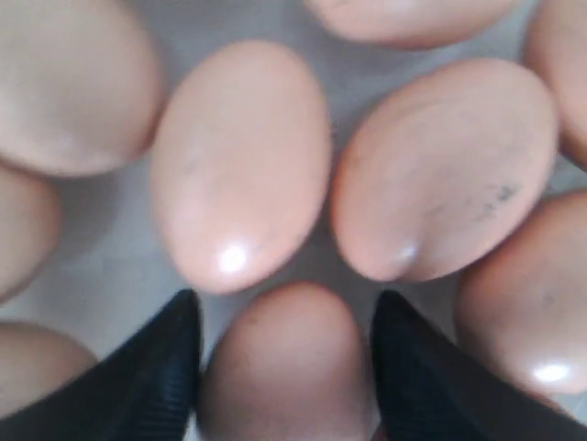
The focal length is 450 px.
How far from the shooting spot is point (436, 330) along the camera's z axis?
96 millimetres

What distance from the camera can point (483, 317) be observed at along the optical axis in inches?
4.30

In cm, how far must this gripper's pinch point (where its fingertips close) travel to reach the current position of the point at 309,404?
2.9

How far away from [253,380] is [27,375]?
5.1 centimetres

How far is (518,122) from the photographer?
0.09 m

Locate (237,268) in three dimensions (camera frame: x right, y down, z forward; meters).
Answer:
(-0.011, 0.014, 0.092)

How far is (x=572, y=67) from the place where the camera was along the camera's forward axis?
0.306 feet

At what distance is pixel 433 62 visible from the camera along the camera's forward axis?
0.445 feet

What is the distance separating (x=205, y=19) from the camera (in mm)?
131

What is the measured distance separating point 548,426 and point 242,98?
7.4cm

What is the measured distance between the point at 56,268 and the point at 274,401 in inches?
3.14

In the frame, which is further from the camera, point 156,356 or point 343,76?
point 343,76

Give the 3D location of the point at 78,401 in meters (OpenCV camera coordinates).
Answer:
(-0.032, 0.030, 0.069)

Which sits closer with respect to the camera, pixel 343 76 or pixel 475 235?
pixel 475 235

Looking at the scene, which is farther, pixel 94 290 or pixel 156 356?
pixel 94 290

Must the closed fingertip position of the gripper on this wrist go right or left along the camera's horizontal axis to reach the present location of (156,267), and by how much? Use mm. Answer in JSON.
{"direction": "left", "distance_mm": 40}

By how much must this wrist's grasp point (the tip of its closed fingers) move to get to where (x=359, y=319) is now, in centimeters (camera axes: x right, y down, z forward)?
(2.1, 0.4, 1.9)

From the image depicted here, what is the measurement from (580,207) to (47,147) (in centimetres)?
11.7

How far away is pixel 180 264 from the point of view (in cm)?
9.4

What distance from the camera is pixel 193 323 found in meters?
0.10

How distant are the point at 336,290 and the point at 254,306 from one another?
0.04 meters

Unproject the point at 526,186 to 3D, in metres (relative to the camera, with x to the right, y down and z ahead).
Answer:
(0.048, -0.003, 0.094)

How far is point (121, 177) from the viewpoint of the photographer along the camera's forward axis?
13.3 cm

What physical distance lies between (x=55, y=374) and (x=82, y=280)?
3.5cm
